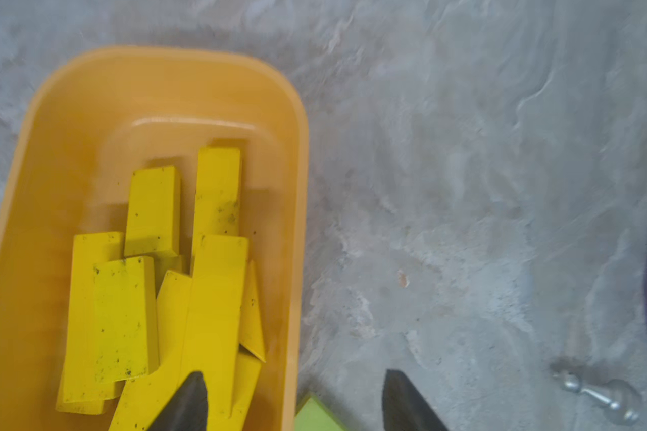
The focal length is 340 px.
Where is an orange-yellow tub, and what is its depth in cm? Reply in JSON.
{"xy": [132, 107], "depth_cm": 25.0}
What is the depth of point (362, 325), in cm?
23.4
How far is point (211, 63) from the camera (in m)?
0.208
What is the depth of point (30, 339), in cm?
20.1
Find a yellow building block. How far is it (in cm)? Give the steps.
Pixel: (152, 206)
Opposite edges: (151, 255), (153, 168)
Size in pixels = √((153 - 151)² + (255 - 168)²) = 87 px
Actual size ≈ 5.7 cm
Depth = focal length · actual size / size in pixels = 340 · 5.7 / 87 = 22.3 cm
